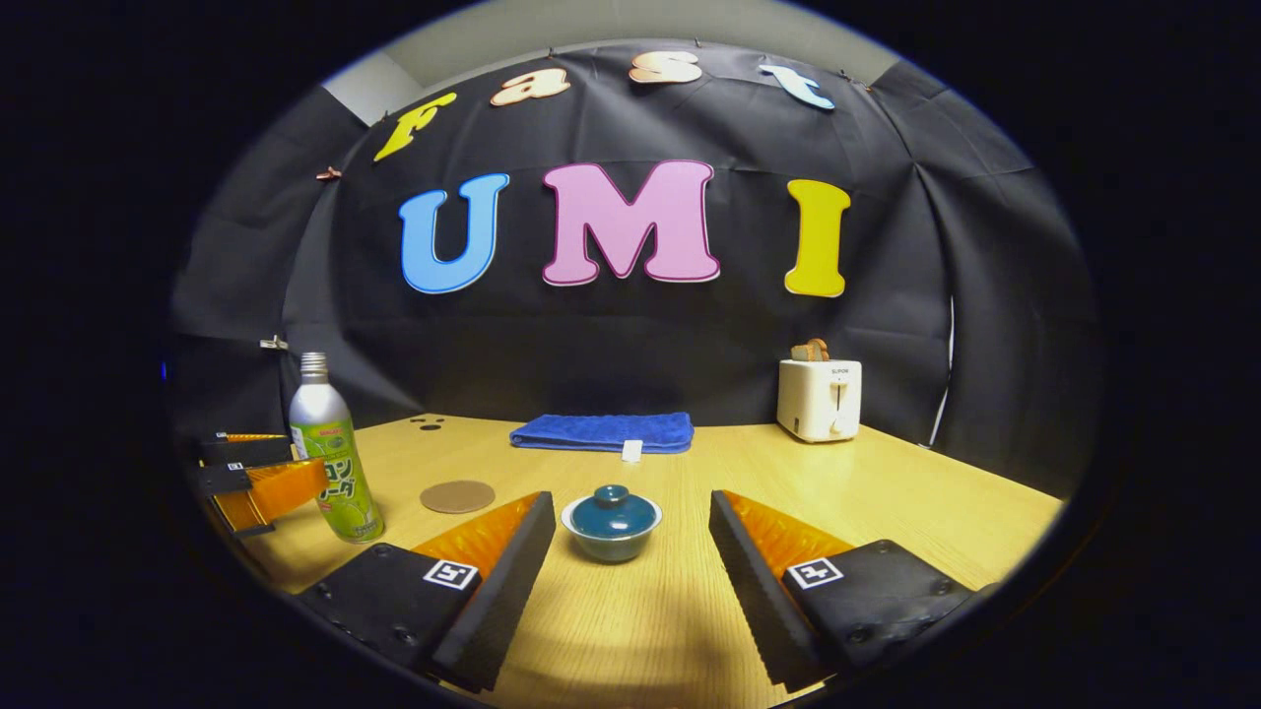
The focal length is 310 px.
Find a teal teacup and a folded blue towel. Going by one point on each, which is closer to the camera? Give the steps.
Teal teacup: pixel (611, 520), depth ≈ 21.2 cm
Folded blue towel: pixel (602, 431), depth ≈ 61.4 cm
Comparison: 21.2 < 61.4
Closer to the camera: teal teacup
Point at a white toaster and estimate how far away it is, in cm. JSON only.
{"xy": [819, 397], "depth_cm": 49.3}
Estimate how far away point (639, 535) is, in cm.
20.7
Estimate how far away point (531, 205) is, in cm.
60.4
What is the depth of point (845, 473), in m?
0.357
